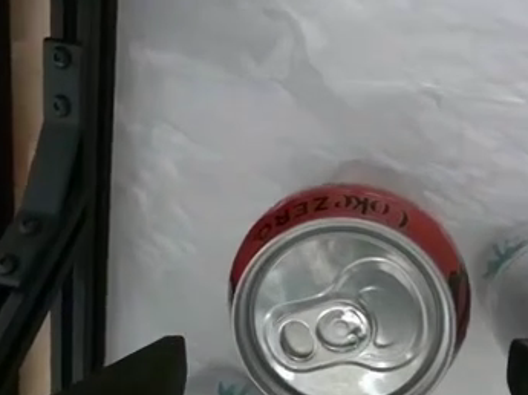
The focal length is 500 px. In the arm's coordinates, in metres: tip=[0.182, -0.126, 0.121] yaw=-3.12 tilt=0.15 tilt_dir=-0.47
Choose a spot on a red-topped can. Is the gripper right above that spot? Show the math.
Red-topped can: pixel (349, 300)
Spot straight below the gripper: (348, 340)
Error right in the image ≈ 0.000 m
Error up in the image ≈ 0.010 m
Image right, in the arm's axes = (cos(yaw), sin(yaw)) = (cos(-3.12), sin(-3.12)) = (-1.000, -0.022)
Image up, in the arm's axes = (-sin(yaw), cos(yaw)) = (0.022, -1.000)
Move = error right × image right + error up × image up = 0.000 × (-1.000, -0.022) + 0.010 × (0.022, -1.000) = (0.000, -0.010) m
New position = tip + move = (0.182, -0.126) + (0.000, -0.010) = (0.182, -0.136) m
Length of the move = √(0.000² + (-0.010)²) = 0.010 m
Lined up (within 0.02 m)? 0.010 < 0.02, so yes
